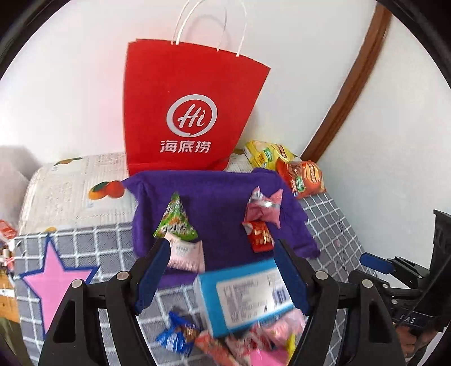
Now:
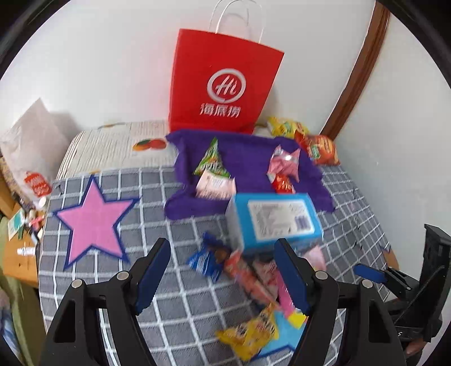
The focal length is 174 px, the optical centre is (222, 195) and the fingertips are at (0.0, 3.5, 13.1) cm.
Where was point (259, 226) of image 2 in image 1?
[230, 310]
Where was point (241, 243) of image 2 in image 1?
[210, 329]
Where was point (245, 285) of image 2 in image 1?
[219, 359]
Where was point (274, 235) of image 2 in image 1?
[247, 318]
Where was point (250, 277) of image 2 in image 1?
[223, 351]
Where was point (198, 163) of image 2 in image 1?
[158, 223]
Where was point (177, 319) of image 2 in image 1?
out of view
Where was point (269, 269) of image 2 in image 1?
[243, 344]
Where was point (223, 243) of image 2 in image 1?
[193, 319]
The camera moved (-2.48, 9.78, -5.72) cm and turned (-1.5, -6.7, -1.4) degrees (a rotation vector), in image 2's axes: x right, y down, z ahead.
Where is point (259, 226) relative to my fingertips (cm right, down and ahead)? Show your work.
In image 1: (230, 310)
Lens distortion: too large to triangulate
Depth ≈ 24.1 cm
Right of the camera ≈ 5.3 cm
Down from the camera ≈ 4.3 cm
From the fingertips = (right, down, depth) - fingertips = (5.3, 4.3, 24.1) - (0.0, 3.5, 13.1) = (5.3, 0.8, 11.0) cm
Would closing now pinch that exact spot? no
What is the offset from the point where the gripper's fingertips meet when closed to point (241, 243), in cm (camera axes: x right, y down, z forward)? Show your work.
In image 1: (210, 329)
Lens distortion: too large to triangulate
Depth ≈ 22.9 cm
Right of the camera ≈ 2.7 cm
Down from the camera ≈ 6.5 cm
From the fingertips = (right, down, depth) - fingertips = (2.7, 6.5, 22.9) - (0.0, 3.5, 13.1) = (2.7, 3.0, 9.8) cm
Would closing now pinch that exact spot? no
